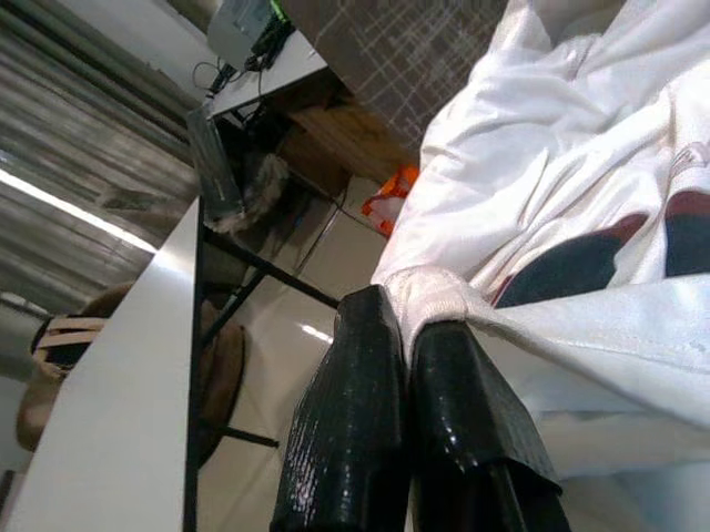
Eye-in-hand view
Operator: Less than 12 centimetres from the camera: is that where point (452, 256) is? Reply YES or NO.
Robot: NO
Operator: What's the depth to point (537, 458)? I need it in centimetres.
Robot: 6.0
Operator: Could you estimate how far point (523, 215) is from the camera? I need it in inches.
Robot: 9.8
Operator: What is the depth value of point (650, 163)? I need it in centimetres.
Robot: 22.7
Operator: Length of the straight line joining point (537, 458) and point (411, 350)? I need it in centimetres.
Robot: 2.5
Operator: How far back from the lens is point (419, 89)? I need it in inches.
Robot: 18.5
